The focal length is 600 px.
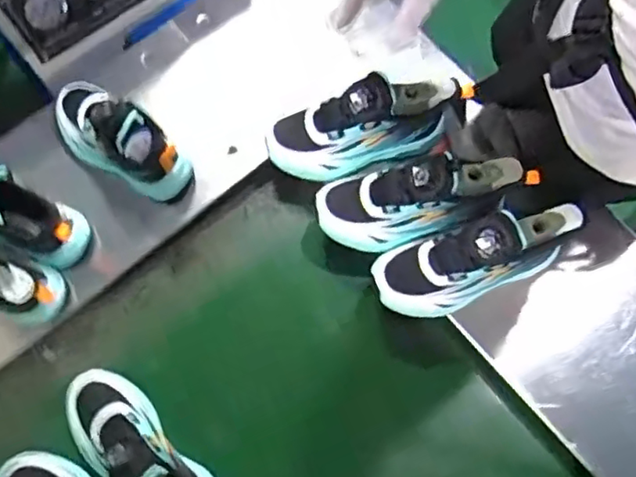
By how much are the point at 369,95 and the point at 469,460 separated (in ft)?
1.399

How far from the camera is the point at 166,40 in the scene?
0.789 m

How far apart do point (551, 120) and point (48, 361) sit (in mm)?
659

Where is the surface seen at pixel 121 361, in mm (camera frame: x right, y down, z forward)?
(-242, 152, 726)

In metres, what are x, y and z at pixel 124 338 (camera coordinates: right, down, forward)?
(-0.238, 0.123, 0.728)

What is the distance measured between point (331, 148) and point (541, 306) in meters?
0.304

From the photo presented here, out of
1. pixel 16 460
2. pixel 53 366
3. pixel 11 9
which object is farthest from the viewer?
pixel 11 9

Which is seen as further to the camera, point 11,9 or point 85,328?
point 11,9

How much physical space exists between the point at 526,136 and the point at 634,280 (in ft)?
0.677

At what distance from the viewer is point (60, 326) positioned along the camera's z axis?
0.696m

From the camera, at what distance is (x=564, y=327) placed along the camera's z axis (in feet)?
2.328

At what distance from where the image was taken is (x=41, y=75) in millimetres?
872

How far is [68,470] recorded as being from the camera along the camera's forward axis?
622mm

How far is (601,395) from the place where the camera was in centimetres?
69.7

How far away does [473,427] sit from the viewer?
0.709 meters

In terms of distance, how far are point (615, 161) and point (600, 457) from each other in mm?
324

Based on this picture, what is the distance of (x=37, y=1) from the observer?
815 millimetres

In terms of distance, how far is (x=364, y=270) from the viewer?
738mm

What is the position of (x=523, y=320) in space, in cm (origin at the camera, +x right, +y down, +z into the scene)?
(23.6, 9.5, 71.1)

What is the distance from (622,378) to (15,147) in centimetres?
81.0

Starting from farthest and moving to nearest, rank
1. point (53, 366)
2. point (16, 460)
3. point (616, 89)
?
1. point (53, 366)
2. point (16, 460)
3. point (616, 89)

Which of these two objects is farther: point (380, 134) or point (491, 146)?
point (491, 146)
